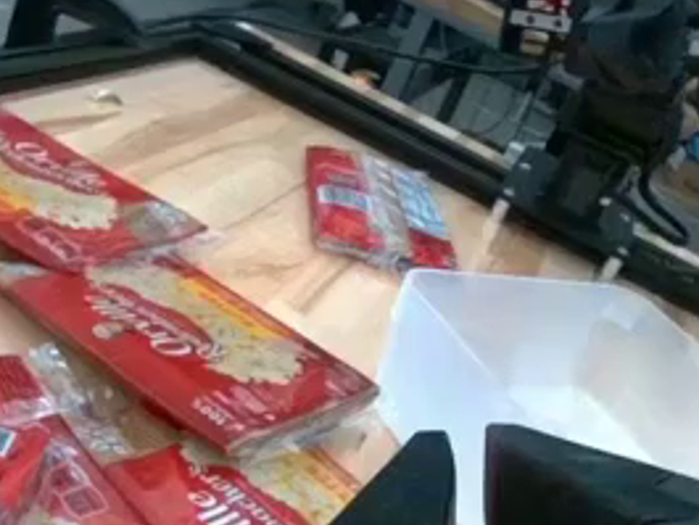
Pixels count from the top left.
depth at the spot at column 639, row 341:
50.8 cm
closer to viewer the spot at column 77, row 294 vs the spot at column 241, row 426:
the spot at column 241, row 426
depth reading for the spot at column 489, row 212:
76.4 cm
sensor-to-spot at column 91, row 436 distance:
31.5 cm
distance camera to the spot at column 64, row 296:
39.0 cm
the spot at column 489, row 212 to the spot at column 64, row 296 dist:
45.6 cm
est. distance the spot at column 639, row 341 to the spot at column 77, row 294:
32.2 cm
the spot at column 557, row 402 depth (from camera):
50.4 cm
